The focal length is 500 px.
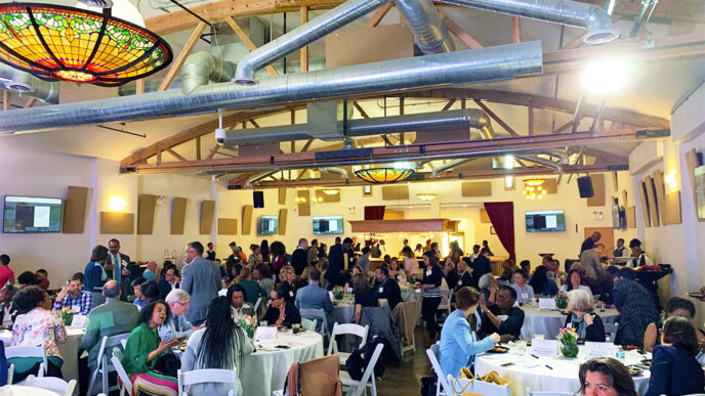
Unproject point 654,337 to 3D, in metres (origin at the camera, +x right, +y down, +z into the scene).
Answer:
(2.37, 1.09, 3.96)

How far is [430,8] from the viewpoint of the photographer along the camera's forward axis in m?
4.68

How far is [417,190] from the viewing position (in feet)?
56.2

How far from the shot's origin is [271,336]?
454 centimetres

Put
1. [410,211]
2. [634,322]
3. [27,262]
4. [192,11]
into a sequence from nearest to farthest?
[634,322] < [192,11] < [27,262] < [410,211]

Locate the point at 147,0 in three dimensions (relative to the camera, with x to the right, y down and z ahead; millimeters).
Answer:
(-2659, -2560, 6531)

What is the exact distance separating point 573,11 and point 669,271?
5867 millimetres

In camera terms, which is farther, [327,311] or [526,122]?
[526,122]

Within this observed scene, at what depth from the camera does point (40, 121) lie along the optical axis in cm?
647

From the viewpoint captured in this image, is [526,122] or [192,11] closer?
[192,11]

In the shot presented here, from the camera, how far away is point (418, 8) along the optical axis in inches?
175

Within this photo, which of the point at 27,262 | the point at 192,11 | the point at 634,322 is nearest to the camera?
the point at 634,322

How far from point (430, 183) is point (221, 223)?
6843 millimetres

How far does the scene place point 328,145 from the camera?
15.7 m

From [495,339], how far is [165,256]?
10.6 m

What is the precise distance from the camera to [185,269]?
554 centimetres

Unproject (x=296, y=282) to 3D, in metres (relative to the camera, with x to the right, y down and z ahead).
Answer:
(-0.86, 1.30, 7.74)

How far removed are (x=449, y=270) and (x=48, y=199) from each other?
25.6 ft

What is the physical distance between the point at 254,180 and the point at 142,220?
3.44 meters

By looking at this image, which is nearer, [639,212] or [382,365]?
[382,365]

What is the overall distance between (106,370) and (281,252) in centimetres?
567

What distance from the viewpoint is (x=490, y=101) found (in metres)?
9.33

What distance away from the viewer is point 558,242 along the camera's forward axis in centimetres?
1541
